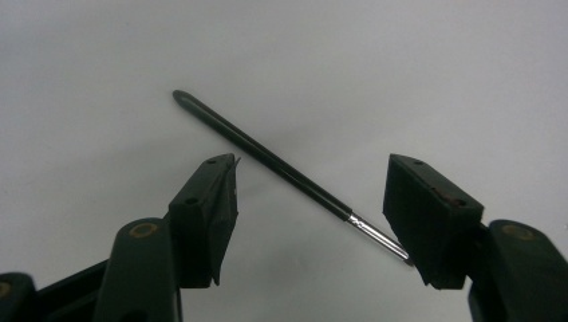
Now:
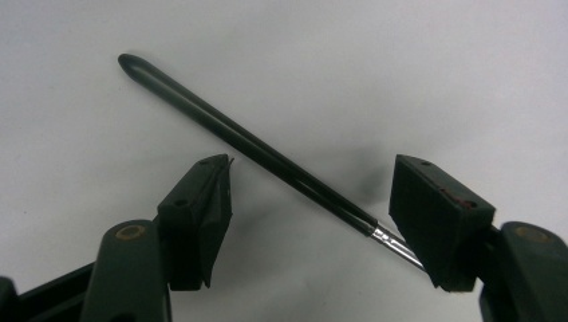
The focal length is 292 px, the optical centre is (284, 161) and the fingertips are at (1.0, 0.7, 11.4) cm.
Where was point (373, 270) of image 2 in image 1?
[350, 249]
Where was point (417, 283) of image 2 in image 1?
[386, 262]
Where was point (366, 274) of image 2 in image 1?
[345, 253]
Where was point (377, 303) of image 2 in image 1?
[355, 278]
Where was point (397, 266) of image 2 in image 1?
[367, 245]
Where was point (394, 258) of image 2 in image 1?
[366, 239]
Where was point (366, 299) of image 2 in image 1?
[346, 274]
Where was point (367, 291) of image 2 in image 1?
[347, 267]
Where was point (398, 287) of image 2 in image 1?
[370, 265]
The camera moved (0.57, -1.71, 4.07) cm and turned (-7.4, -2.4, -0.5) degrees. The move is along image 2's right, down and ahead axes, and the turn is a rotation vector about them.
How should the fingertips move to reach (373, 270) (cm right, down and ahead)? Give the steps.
Same point in image 1: (350, 249)
Lens distortion: small
Corrected for the turn = (350, 249) rotated by (7.4, 2.4, 0.5) degrees = (360, 210)
Disparity in y = 210 - 270 = -60 px
Pixels from centre = 210 - 161 = 49 px
Depth = (focal length * move down - pixels from centre * move ahead) / disparity = (292 * (-1.71) - 49 * 4.07) / (-60) = (-499.32 - 199.43) / (-60) = -698.75 / (-60) = 11.6 cm
Right of the camera = (x - centre x) * depth / focal length = (373 - 284) * 11.6 / 292 = 3.5 cm
Down from the camera = (y - centre y) * depth / focal length = (270 - 161) * 11.6 / 292 = 4.3 cm
From the fingertips = (right, down, depth) - fingertips = (3.5, 4.3, 11.6) - (1.0, 0.7, 11.4) = (2.5, 3.6, 0.2) cm
Is that point where the fingertips would close? no
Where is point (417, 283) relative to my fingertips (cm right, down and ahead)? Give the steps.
Same point in image 1: (386, 262)
Lens distortion: small
Corrected for the turn = (386, 262) rotated by (7.4, 2.4, 0.5) degrees = (395, 223)
Disparity in y = 223 - 283 = -60 px
Pixels from centre = 223 - 161 = 62 px
Depth = (focal length * move down - pixels from centre * move ahead) / disparity = (292 * (-1.71) - 62 * 4.07) / (-60) = (-499.32 - 252.34) / (-60) = -751.66 / (-60) = 12.5 cm
Right of the camera = (x - centre x) * depth / focal length = (417 - 284) * 12.5 / 292 = 5.7 cm
Down from the camera = (y - centre y) * depth / focal length = (283 - 161) * 12.5 / 292 = 5.2 cm
From the fingertips = (right, down, depth) - fingertips = (5.7, 5.2, 12.5) - (1.0, 0.7, 11.4) = (4.7, 4.5, 1.1) cm
Is that point where the fingertips would close? no
